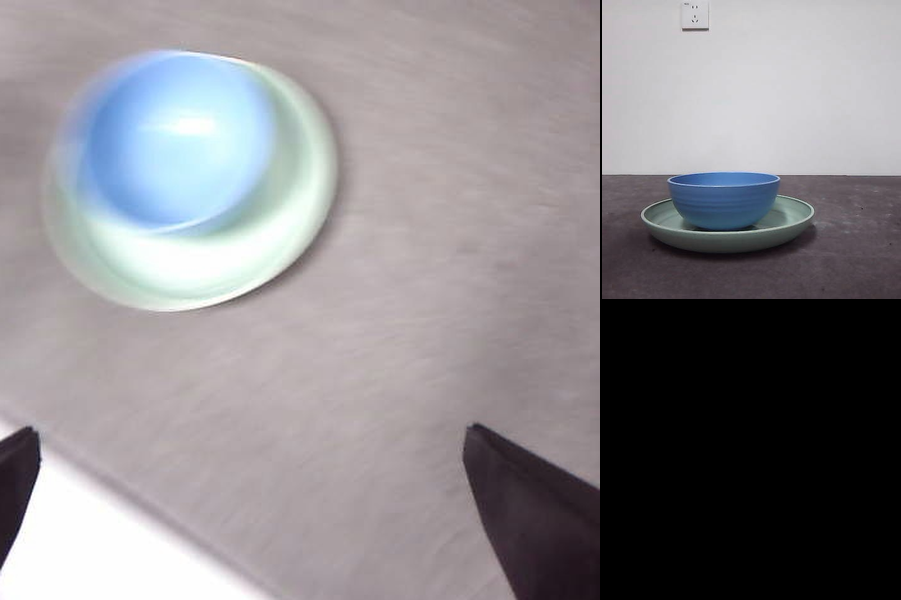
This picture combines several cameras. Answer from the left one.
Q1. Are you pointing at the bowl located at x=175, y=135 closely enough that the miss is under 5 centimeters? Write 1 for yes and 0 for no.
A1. 0

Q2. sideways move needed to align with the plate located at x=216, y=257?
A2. 2.4 centimeters left.

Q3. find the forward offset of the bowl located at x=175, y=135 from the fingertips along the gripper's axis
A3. 34.1 centimeters.

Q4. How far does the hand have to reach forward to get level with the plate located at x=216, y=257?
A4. 28.9 centimeters.

